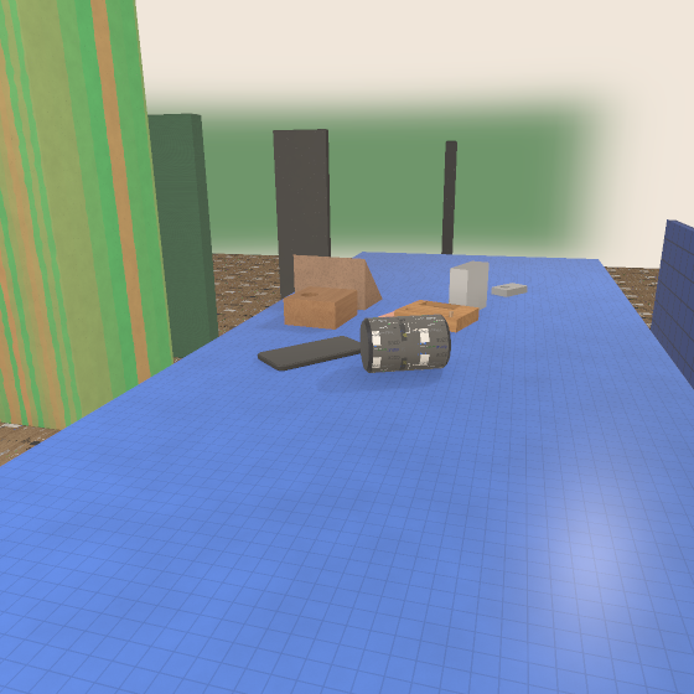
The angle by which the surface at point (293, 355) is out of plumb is 90 deg.
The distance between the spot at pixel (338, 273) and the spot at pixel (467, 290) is 0.245m.
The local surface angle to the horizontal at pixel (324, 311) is 90 deg.
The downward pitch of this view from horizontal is 18 deg.
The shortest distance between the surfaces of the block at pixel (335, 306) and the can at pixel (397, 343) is 0.177m.
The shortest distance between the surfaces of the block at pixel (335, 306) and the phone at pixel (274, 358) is 0.064m.
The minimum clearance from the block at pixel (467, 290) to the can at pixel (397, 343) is 0.247m.
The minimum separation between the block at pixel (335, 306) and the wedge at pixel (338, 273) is 0.037m.
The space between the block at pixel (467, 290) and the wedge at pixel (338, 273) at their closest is 0.156m.
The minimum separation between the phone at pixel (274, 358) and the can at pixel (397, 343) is 0.039m.
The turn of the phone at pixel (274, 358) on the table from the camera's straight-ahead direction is 56 deg.
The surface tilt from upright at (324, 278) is 0 deg.
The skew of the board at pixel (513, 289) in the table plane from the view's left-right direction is 38 deg.
